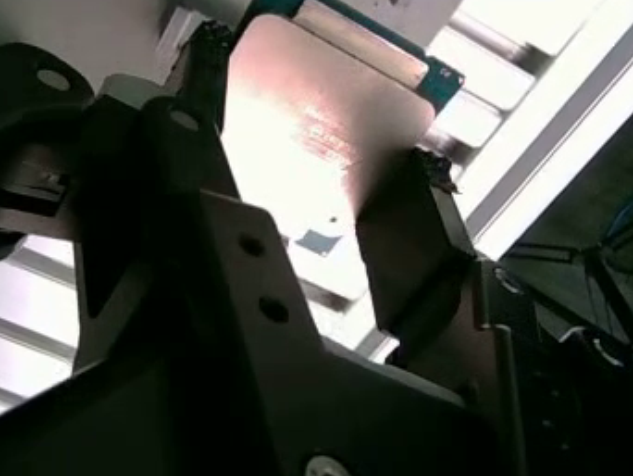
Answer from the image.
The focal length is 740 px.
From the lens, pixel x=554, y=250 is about 48.9 inches away.
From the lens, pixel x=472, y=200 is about 10.8 inches away.
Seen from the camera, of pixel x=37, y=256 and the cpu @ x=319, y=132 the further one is pixel x=37, y=256.
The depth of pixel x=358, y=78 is 5.5 inches.
